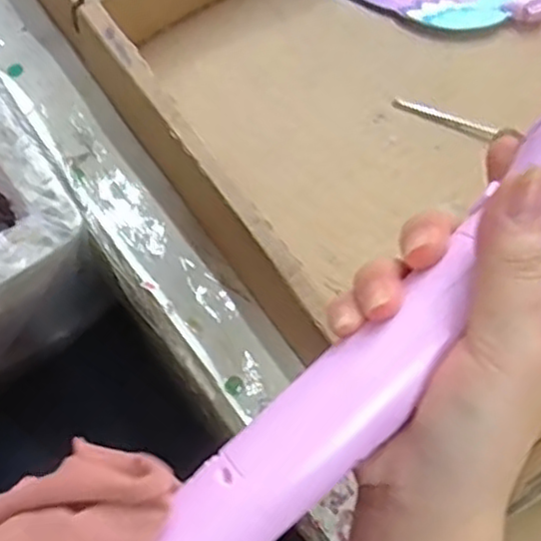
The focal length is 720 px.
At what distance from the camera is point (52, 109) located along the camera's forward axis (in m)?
0.444

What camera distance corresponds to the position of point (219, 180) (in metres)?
0.385

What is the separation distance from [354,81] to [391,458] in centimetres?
29.1

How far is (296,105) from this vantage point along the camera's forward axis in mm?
472

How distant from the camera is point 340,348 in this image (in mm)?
257

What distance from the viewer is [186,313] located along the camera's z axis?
0.414 meters

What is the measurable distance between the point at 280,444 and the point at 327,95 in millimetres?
284

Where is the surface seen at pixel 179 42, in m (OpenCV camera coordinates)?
(-0.060, -0.139, 0.468)

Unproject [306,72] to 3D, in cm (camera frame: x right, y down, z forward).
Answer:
(1.9, -12.0, 48.0)

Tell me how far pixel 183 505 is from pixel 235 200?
0.591 ft

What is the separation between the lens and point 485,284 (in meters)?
0.238

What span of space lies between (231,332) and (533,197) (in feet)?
0.701

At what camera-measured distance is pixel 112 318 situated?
0.555m

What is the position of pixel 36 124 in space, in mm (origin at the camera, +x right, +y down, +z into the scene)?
(-143, -87, 436)

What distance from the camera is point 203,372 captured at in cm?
40.7

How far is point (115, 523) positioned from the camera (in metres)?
0.232

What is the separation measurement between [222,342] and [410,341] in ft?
0.587
